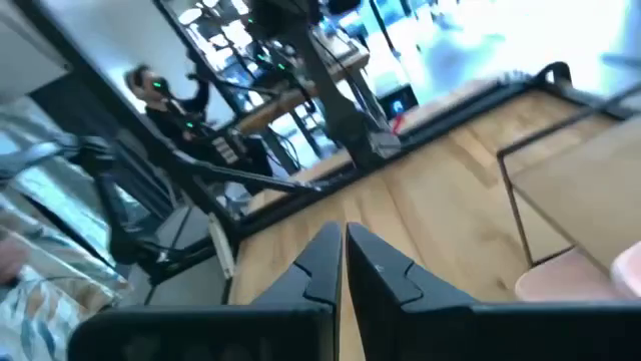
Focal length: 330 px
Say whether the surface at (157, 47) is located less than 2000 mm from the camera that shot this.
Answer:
No
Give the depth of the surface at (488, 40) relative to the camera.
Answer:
128.5 in
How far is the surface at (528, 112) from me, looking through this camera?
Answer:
24.6 in
